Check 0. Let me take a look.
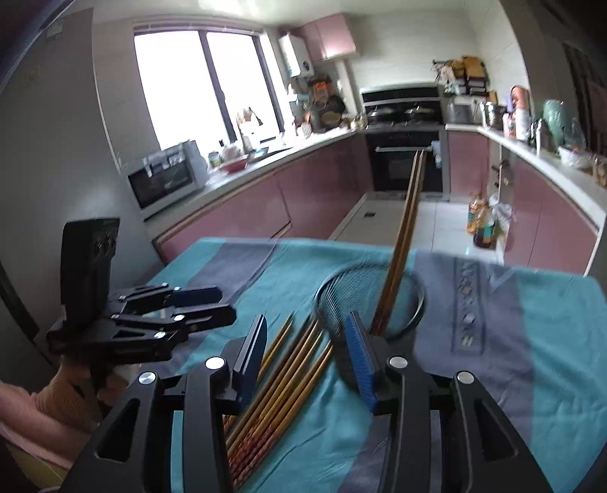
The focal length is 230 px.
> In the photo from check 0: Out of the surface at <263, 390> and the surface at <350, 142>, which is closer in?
the surface at <263, 390>
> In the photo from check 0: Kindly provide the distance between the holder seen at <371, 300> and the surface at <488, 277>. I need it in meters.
0.200 meters
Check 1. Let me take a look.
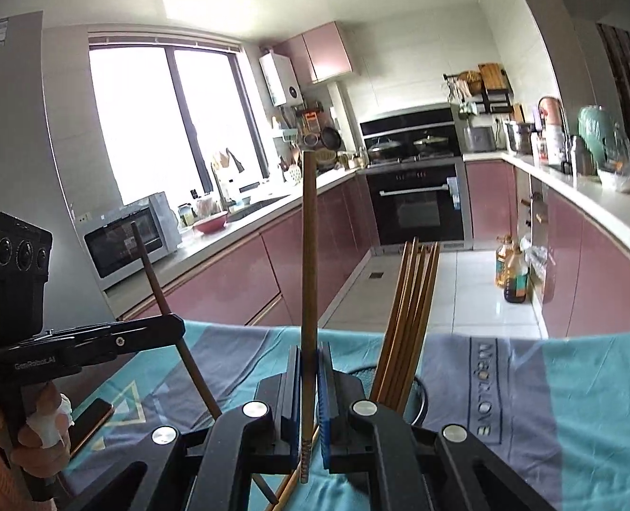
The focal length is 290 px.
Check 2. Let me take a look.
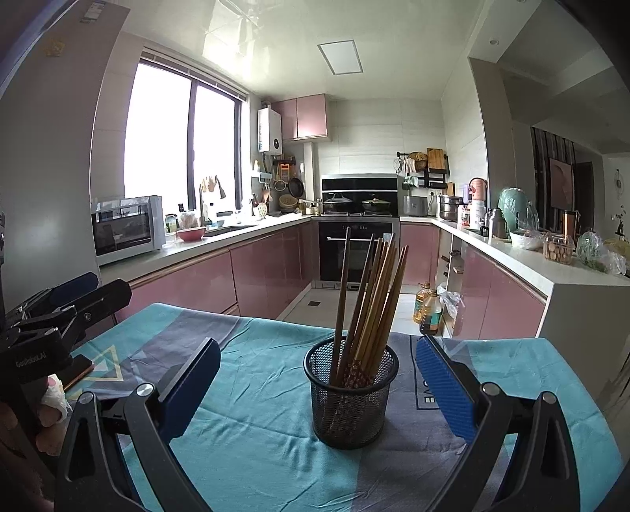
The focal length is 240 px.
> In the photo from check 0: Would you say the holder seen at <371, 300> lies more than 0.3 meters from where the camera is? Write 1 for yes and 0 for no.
0
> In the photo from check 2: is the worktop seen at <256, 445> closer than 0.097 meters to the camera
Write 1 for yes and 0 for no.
0
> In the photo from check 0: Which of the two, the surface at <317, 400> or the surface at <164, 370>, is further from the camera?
the surface at <164, 370>
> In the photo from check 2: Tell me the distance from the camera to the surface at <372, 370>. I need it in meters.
0.224 meters
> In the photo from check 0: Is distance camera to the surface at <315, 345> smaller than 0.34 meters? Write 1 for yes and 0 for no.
1
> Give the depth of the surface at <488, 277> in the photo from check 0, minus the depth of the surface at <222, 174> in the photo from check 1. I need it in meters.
-1.407 meters
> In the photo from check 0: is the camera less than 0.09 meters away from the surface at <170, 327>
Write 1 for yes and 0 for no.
0
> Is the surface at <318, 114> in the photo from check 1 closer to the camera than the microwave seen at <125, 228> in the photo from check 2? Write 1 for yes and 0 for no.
0
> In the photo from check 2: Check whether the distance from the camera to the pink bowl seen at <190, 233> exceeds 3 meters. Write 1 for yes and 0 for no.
0
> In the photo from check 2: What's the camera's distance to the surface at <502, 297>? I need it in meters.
0.679 meters
